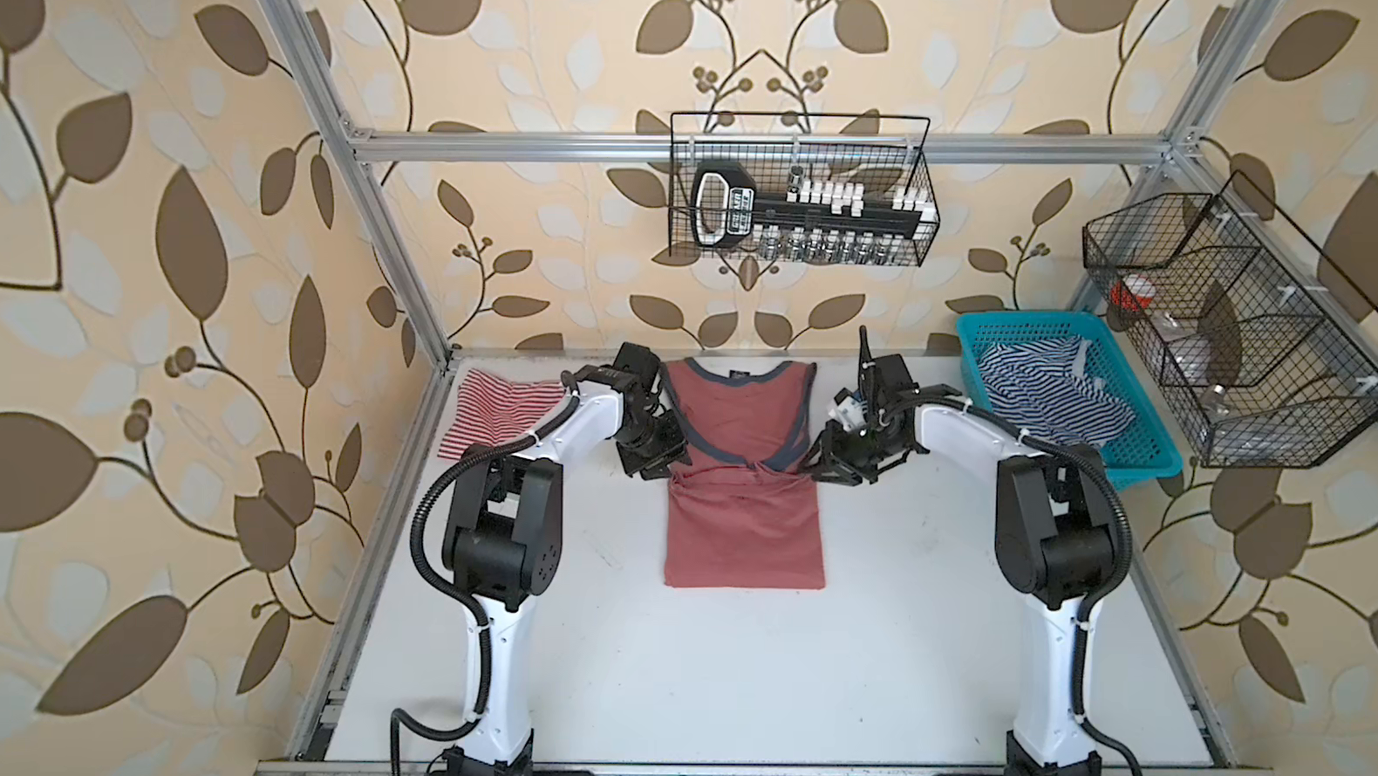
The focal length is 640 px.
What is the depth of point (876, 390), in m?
0.879
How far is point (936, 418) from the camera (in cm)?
74.4
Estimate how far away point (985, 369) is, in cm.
114.8
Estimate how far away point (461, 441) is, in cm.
106.2
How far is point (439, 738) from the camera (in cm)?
65.0
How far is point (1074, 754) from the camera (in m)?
0.644
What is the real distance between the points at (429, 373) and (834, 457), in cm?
82.4
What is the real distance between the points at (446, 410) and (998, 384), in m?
0.975
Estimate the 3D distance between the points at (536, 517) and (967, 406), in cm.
47.2
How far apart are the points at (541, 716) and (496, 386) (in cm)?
55.9
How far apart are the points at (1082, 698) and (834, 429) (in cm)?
43.8
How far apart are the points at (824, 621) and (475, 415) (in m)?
0.655
